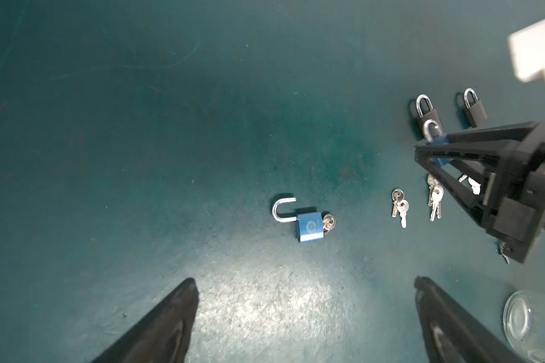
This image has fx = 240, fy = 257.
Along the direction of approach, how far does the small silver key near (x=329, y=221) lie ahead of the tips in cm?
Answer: 12.3
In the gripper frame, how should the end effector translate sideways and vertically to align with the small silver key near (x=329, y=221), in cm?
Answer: right 2.6, down 7.0
